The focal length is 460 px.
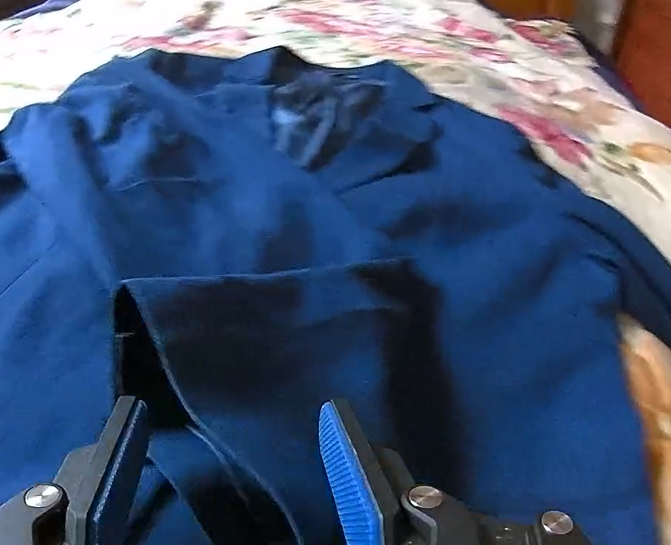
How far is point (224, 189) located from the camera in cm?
26.3

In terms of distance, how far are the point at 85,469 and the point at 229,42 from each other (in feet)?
2.336

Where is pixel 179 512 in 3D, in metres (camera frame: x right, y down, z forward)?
(-0.052, 0.086, 0.142)

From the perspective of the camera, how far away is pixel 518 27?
1260 millimetres

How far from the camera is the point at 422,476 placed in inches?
6.64

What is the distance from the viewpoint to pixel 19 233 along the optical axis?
22.9cm

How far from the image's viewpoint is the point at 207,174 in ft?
0.886

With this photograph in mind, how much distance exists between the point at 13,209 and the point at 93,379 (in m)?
0.146

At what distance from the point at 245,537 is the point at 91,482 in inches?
3.21

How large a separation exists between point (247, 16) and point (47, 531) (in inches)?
36.43

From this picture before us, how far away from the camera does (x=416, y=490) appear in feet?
0.259

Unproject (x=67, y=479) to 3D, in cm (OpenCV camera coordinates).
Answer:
(-4.7, 3.9, 6.8)

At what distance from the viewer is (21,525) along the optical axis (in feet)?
0.175

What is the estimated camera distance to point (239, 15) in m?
0.792

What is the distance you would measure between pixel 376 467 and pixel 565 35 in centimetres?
158.5

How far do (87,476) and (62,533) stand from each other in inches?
0.51

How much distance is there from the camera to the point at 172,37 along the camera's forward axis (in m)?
0.649

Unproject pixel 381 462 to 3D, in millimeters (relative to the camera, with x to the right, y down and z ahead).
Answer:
(11, 38, 88)
